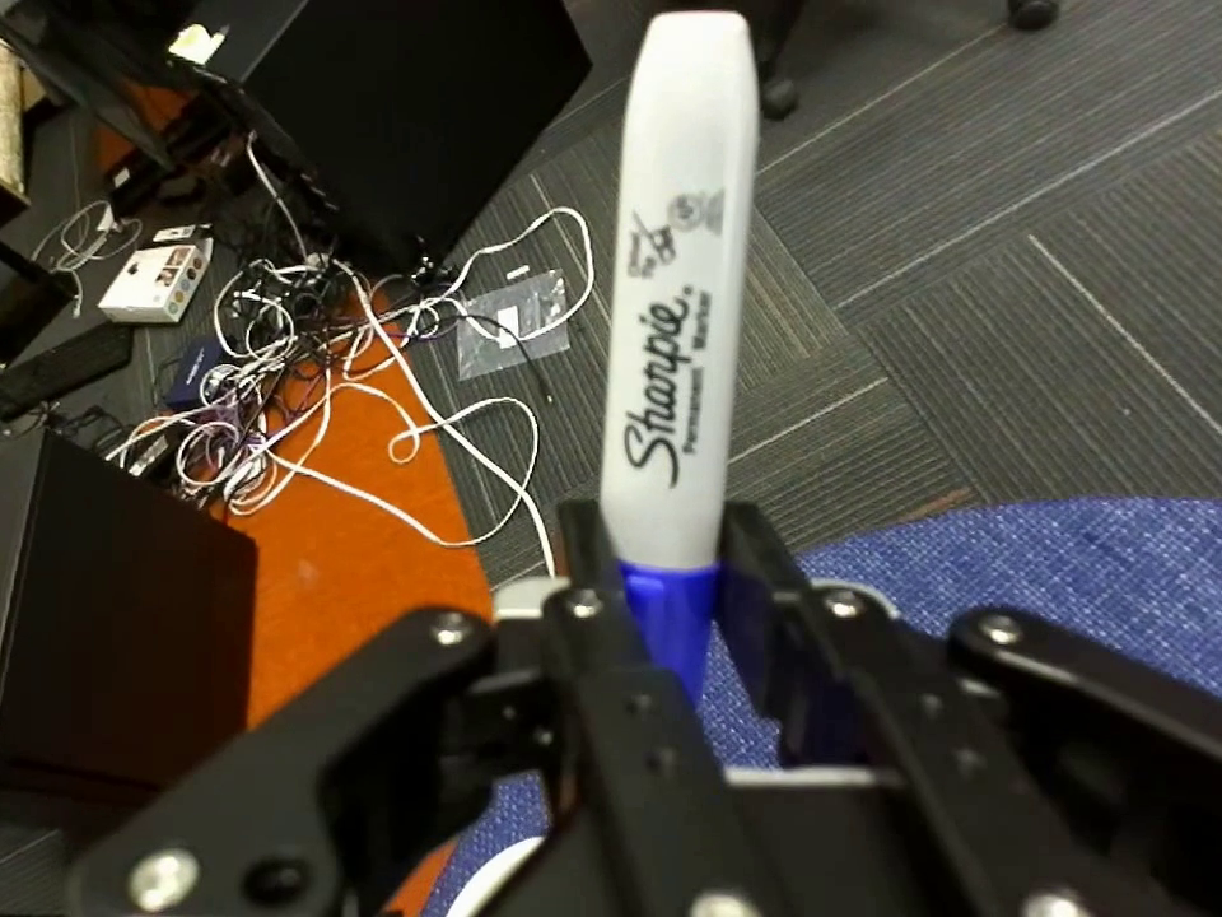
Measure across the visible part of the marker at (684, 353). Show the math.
Real size ≈ 2.1 cm
Endpoints: (609, 348), (737, 358)
Size in the image = √((737 - 609)² + (358 - 348)²) = 128 px
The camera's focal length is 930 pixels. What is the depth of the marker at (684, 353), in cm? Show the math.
Depth = focal length · real size / size in the image = 930 · 2.1 / 128 = 15.3 cm
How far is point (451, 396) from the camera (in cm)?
143.6
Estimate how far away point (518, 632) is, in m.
0.130
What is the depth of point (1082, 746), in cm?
10.9
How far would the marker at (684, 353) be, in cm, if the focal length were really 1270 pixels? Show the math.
Depth = focal length · real size / size in the image = 1270 · 2.1 / 128 = 20.8 cm
